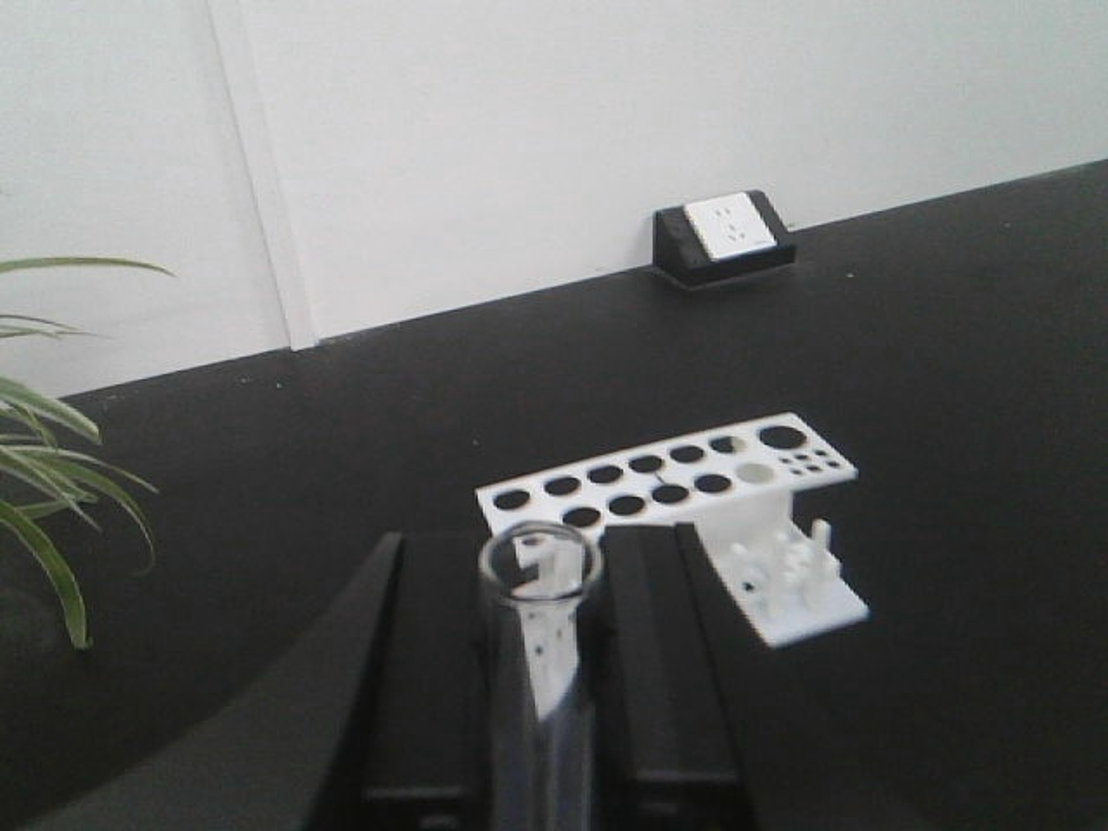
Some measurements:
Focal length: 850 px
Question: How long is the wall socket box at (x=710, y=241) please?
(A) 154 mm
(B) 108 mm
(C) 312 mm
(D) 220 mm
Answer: A

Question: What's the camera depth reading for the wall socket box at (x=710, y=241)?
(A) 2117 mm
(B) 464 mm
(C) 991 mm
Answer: C

